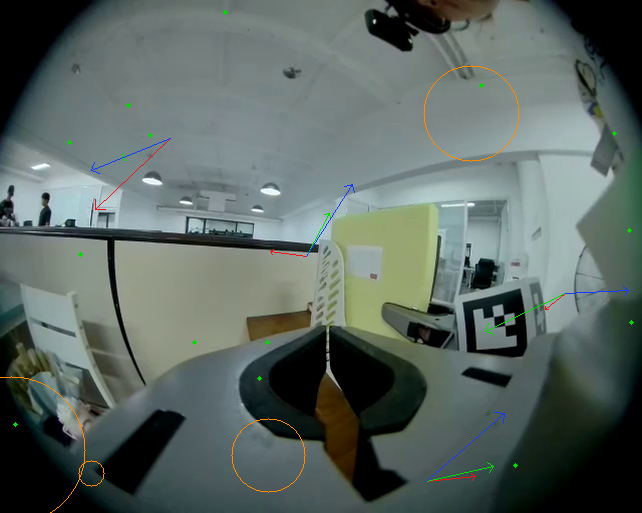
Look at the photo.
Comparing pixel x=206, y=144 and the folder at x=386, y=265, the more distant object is pixel x=206, y=144.
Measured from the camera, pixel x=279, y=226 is 604 cm away.
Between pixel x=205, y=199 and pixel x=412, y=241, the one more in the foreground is pixel x=412, y=241.
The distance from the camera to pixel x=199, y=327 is 42 cm.
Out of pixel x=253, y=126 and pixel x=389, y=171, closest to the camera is pixel x=389, y=171.
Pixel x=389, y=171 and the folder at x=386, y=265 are 250 cm apart.
